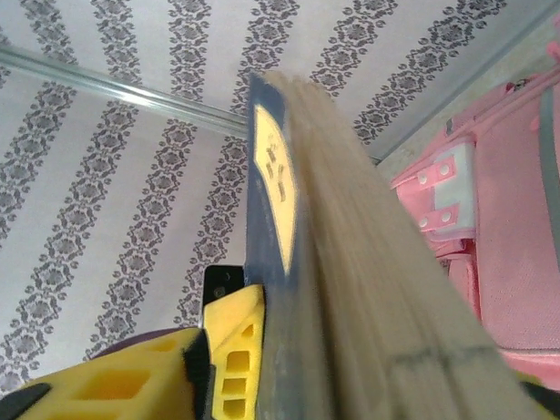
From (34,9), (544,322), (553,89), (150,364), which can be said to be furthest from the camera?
(34,9)

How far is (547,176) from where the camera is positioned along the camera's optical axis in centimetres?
26.8

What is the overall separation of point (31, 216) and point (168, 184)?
262mm

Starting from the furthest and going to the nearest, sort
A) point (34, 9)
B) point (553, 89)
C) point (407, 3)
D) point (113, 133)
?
1. point (113, 133)
2. point (34, 9)
3. point (407, 3)
4. point (553, 89)

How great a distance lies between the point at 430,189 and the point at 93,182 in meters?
0.645

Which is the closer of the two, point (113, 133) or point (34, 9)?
point (34, 9)

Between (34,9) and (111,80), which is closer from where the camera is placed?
(34,9)

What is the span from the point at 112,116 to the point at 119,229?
0.259m

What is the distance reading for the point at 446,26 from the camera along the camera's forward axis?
0.535m

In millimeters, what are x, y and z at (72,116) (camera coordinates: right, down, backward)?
(-446, -201, -767)

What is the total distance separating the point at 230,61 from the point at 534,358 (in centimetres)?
64.8

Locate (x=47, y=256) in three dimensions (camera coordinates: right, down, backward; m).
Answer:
(-0.439, 0.088, -0.674)

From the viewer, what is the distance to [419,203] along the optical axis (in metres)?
0.442

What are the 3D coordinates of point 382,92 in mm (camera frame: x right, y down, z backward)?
(199, -227, -688)

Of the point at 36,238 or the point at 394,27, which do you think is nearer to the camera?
the point at 394,27

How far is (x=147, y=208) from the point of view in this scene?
0.751m

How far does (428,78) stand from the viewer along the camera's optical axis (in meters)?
0.634

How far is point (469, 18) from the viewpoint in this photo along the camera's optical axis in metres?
0.516

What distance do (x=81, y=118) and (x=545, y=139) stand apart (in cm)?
81.8

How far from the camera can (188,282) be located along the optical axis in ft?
2.384

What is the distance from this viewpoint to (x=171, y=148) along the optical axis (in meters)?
0.805

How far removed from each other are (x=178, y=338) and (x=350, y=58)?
637mm

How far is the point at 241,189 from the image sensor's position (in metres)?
0.820
